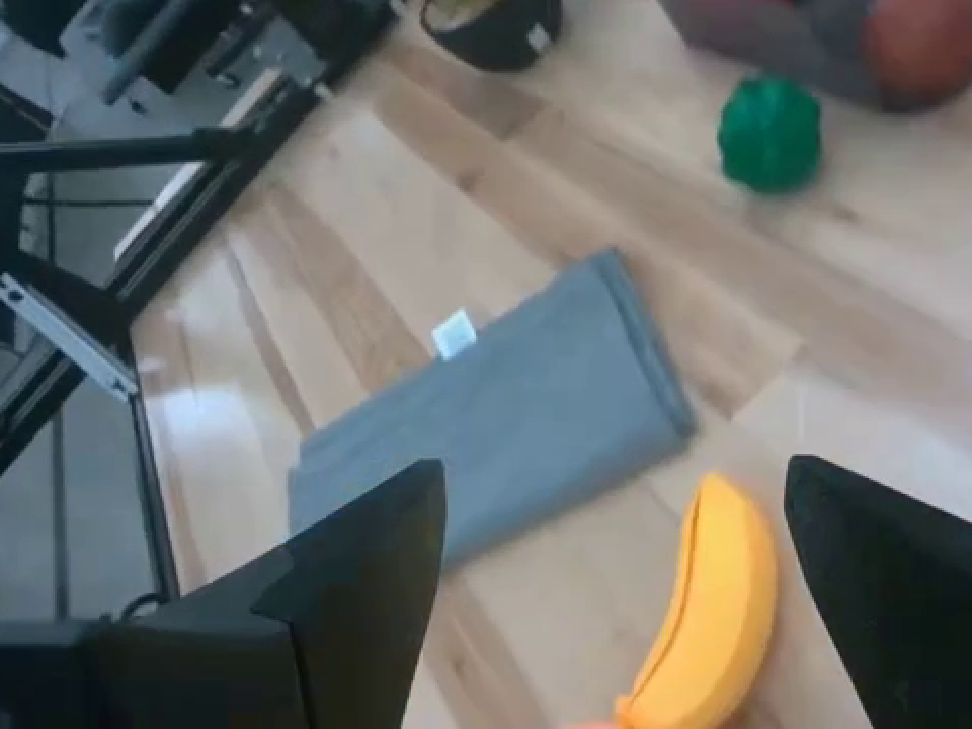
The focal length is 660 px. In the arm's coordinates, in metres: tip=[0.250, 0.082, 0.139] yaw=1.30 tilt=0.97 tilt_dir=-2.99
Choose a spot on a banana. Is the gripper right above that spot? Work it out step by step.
Banana: pixel (717, 596)
Going straight down, the gripper lands at: (817, 608)
Error right in the picture: about -0.026 m
Error up in the picture: about 0.002 m
Picture right, in the arm's axes = (cos(yaw), sin(yaw)) = (cos(1.30), sin(1.30)) = (0.267, 0.964)
Picture up, in the arm's axes = (-sin(yaw), cos(yaw)) = (-0.964, 0.267)
Move = error right * picture right + error up * picture up = -0.026 * (0.267, 0.964) + 0.002 * (-0.964, 0.267) = (-0.009, -0.025) m
Goal = tip + move = (0.250, 0.082) + (-0.009, -0.025) = (0.241, 0.057) m
Distance to move = sqrt((-0.009)^2 + (-0.025)^2) = 0.027 m
Lined up (within 0.02 m)? 0.027 >= 0.02, so no
